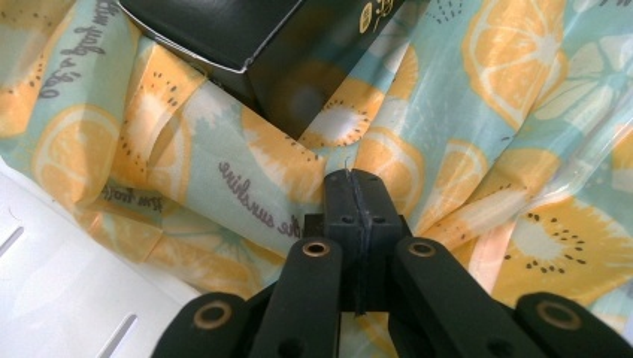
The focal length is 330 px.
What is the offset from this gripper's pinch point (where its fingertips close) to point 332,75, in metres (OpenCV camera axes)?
(-0.004, -0.047, 0.010)

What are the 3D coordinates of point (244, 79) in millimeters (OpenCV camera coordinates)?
(-18, -25, 82)

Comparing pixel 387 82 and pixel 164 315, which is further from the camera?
pixel 387 82

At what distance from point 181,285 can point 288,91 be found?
7.6cm

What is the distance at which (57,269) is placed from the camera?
0.12 m

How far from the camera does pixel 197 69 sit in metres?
0.09

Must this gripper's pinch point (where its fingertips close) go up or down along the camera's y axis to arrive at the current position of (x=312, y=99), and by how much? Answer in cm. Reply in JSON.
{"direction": "up", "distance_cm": 3.7}

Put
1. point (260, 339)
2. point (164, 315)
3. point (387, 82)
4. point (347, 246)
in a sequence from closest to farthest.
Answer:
point (260, 339) → point (347, 246) → point (164, 315) → point (387, 82)

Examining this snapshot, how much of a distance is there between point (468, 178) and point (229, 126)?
0.07 meters

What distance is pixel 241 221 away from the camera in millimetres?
85

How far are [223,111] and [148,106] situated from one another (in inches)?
0.80

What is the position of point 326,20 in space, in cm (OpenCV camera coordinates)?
(0.3, -4.9, 9.8)

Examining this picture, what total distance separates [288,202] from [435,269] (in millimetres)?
39

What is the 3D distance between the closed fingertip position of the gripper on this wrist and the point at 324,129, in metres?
0.03

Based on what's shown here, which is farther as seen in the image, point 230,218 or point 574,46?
point 574,46

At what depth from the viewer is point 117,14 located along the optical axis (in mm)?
87

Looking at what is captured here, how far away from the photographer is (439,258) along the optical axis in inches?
2.66

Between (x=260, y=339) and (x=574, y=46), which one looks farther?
(x=574, y=46)

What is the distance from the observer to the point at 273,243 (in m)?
0.09

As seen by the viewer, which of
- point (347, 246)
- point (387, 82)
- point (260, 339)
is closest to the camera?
point (260, 339)

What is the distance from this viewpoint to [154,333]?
0.360ft

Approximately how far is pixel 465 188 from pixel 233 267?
71 mm

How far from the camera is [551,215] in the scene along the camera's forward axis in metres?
0.11

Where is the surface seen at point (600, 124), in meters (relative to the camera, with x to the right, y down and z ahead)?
(0.101, -0.020, 0.115)

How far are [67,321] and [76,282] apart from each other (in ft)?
0.04

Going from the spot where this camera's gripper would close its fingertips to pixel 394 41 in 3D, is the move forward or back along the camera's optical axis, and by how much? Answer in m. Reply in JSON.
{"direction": "forward", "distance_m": 0.025}

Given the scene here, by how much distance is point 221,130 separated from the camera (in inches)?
3.60
